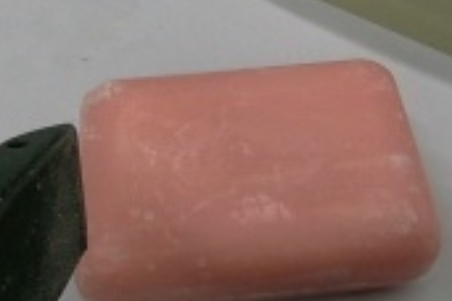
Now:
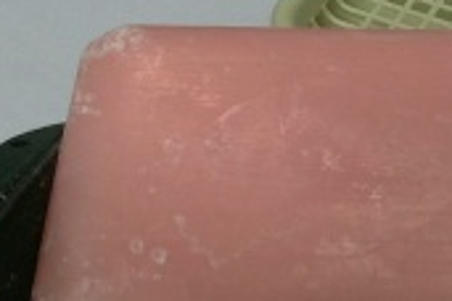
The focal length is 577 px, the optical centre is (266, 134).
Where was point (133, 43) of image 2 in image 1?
moved
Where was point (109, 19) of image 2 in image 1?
out of view
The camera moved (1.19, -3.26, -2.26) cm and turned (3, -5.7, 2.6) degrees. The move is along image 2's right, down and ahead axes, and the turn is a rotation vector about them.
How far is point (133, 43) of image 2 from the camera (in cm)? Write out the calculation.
In image 1: it moved, so can't triangulate
Depth by eye ≈ 8.6 cm
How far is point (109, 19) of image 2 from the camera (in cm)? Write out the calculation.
In image 1: out of view, so can't triangulate
Depth by eye ≈ 26.1 cm
